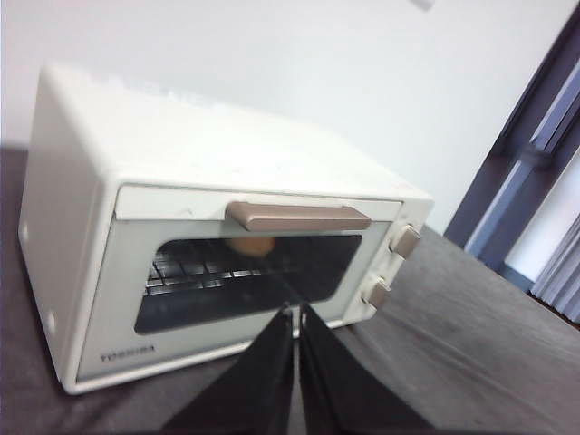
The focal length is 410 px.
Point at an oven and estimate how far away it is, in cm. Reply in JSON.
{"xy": [218, 227], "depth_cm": 29.8}
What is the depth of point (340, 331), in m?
0.541
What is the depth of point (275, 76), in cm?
86.0
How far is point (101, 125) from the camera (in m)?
0.284
